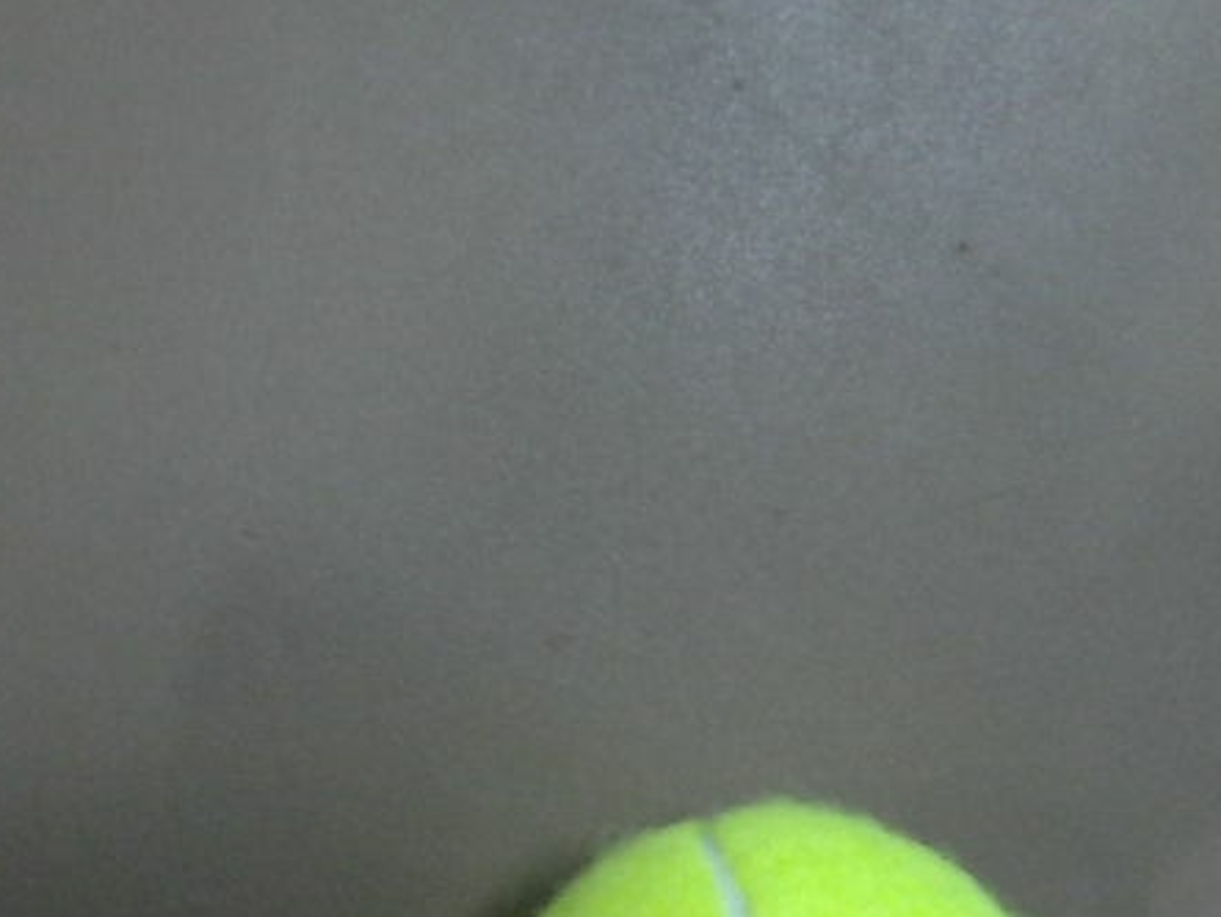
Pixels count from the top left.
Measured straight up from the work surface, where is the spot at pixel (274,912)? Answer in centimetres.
0.0 centimetres.

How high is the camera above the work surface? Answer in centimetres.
17.2 centimetres.

